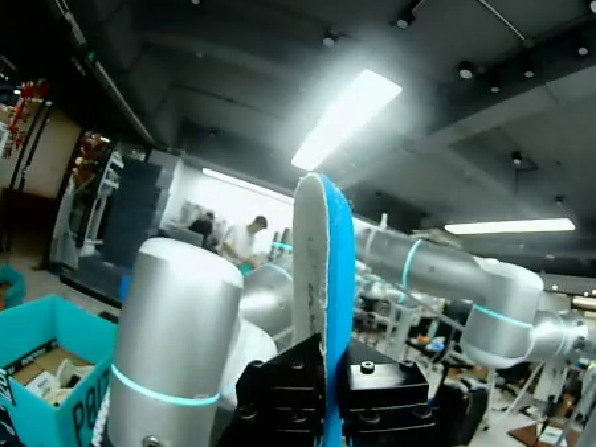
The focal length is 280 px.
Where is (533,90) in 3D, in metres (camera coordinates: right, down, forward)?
(1.509, -0.928, 1.206)

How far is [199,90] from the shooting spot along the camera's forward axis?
326.7cm

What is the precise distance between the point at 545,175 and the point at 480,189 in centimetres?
96.8

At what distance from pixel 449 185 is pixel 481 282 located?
351.6 centimetres

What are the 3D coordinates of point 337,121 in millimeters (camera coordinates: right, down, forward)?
(304, -844, 2178)

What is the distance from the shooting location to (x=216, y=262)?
0.195 metres

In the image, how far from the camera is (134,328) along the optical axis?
0.555 ft

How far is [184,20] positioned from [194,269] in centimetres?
293.0

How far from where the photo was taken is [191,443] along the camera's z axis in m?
0.156

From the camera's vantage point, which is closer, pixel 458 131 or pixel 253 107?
pixel 458 131

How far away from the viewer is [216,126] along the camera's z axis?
415.6cm

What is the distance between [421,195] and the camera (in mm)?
3985

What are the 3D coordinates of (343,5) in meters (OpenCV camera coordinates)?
(0.276, -1.614, 1.588)

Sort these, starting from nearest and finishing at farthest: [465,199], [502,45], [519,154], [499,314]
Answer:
[499,314]
[502,45]
[519,154]
[465,199]

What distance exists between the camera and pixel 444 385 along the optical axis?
160.8 centimetres

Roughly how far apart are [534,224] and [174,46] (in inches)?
191.20

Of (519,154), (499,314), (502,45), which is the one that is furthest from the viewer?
(519,154)

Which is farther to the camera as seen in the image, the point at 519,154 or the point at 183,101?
the point at 183,101

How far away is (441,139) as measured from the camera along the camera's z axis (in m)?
2.328

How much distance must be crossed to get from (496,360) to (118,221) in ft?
6.912

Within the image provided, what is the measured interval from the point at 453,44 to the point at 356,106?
3.012 feet

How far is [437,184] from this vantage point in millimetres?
3491

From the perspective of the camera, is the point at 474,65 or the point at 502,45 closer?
the point at 502,45
